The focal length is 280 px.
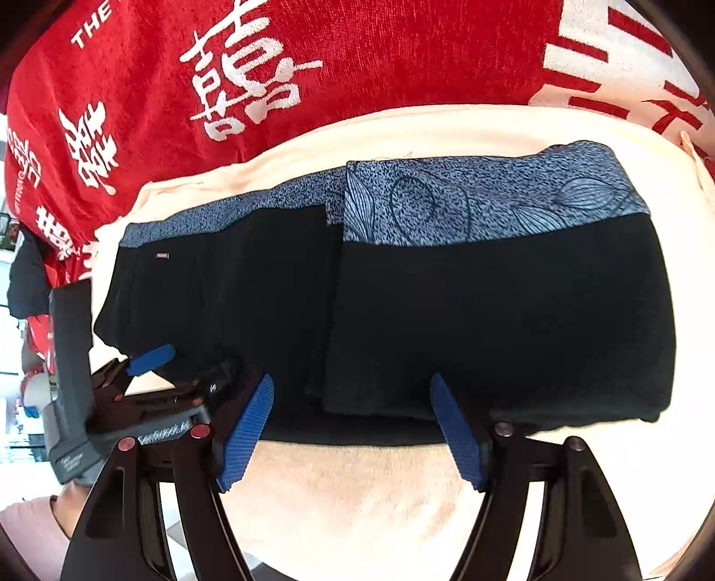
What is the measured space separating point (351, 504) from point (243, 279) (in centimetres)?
18.2

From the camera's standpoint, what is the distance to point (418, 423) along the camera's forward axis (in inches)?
5.22

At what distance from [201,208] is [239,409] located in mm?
241

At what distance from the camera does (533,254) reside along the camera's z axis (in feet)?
0.361

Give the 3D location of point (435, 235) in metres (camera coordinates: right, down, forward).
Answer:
(0.041, -0.034, 0.129)

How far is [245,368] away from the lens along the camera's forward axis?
18.2 centimetres

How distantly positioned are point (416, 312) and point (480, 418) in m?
0.059

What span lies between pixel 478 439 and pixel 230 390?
0.487ft

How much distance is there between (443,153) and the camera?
17.8 centimetres

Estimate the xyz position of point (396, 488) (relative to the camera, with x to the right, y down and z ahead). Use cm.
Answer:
(2.7, 11.2, 13.8)

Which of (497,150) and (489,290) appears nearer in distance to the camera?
(489,290)

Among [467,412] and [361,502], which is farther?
[361,502]

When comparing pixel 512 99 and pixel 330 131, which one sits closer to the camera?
pixel 512 99

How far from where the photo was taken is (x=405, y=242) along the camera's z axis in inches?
5.22

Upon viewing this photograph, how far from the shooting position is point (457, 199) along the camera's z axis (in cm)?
12.5

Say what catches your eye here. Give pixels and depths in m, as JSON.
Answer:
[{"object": "speckled blue waistband", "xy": [491, 201], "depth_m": 0.118}]

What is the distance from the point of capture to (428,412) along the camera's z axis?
123 millimetres

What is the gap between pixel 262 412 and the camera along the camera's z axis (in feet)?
0.331
